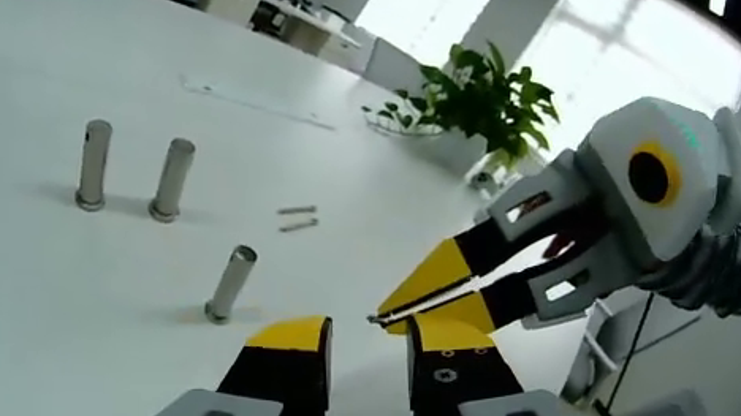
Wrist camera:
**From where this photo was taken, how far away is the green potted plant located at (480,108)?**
Maybe 809 millimeters.

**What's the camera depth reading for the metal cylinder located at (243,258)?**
The metal cylinder located at (243,258) sits about 166 millimeters away.

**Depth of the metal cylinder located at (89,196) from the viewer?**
Roughly 180 millimeters.

